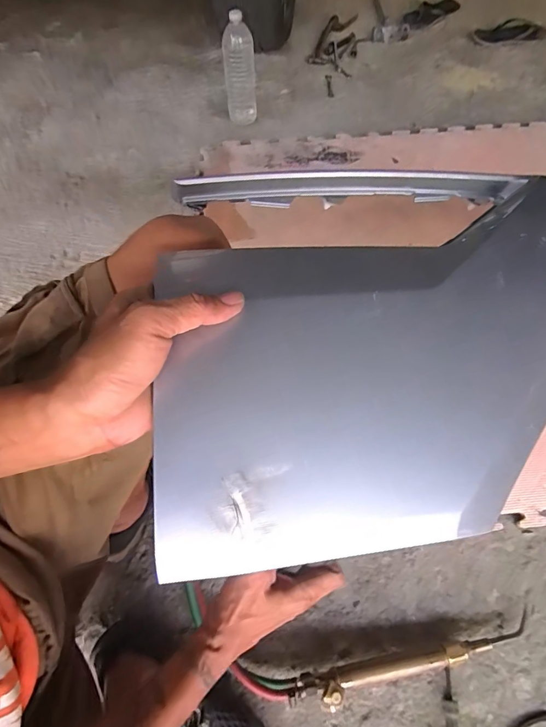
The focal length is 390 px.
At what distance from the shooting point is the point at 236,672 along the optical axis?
21.03 inches

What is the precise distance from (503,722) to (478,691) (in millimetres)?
41

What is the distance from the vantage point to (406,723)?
52.0 cm

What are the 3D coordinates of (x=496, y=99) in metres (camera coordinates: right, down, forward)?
(0.711, -0.842, 1.253)

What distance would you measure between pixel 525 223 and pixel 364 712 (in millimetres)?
624

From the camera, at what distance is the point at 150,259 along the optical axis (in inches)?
12.80

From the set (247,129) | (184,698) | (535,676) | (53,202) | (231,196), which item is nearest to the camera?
(184,698)

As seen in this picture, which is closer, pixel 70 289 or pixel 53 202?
pixel 70 289

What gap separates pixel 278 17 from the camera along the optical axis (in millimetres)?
1267

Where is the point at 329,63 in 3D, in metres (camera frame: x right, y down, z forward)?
(0.190, -1.020, 1.336)

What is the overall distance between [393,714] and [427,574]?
0.182 metres

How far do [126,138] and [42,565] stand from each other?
1.230 metres

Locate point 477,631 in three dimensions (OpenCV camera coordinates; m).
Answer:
(0.297, 0.389, 0.571)

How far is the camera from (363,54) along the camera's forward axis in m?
1.380

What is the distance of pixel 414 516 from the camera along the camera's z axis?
259mm

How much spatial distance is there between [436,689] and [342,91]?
4.952 feet

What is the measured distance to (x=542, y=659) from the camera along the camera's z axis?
556mm

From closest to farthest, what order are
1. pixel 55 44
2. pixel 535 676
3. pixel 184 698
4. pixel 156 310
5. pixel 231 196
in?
pixel 156 310
pixel 184 698
pixel 231 196
pixel 535 676
pixel 55 44

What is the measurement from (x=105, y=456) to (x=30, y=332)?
0.133 m

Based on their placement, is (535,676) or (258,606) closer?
(258,606)

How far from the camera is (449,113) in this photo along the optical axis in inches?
47.78

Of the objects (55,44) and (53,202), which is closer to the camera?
(53,202)

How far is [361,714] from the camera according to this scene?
52.5cm
